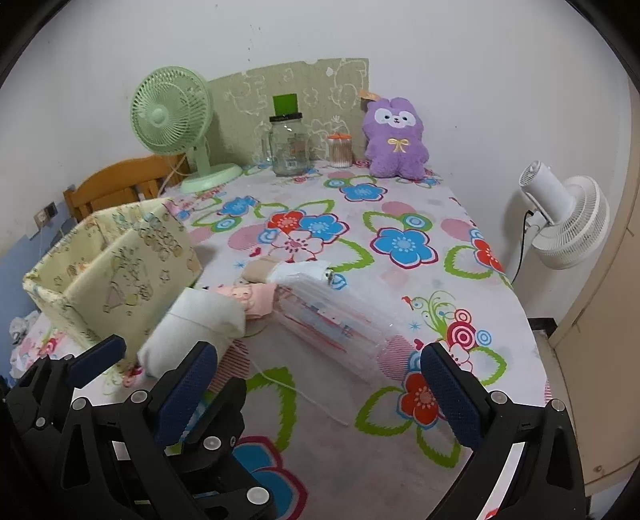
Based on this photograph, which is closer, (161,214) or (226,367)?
(226,367)

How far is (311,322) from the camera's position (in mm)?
198

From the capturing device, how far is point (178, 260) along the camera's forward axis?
224 millimetres

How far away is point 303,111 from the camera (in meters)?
0.533

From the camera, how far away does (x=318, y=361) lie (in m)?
0.175

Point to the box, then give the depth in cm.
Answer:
(116, 276), 14.8 cm

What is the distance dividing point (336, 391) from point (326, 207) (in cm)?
28.5

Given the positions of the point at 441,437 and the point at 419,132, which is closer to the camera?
the point at 441,437

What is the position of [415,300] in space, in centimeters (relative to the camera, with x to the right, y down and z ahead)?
(8.9, 2.4, 21.2)

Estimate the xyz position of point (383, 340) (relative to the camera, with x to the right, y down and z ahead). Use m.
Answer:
(0.051, 0.052, 0.183)

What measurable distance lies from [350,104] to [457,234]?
43.8 cm

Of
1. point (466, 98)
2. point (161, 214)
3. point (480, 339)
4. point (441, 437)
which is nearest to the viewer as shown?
point (441, 437)

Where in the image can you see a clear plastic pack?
(336, 320)

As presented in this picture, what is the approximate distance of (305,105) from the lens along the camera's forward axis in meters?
0.523

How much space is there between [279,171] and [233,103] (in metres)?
0.285

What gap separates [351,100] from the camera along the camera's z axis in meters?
0.497

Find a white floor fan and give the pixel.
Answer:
(560,216)

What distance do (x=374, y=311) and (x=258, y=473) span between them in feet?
0.515

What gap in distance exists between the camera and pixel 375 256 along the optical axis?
267mm

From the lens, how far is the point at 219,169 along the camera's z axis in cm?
57.7

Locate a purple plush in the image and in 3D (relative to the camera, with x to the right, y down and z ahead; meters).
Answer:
(396, 140), at (0.160, -0.272, 0.433)
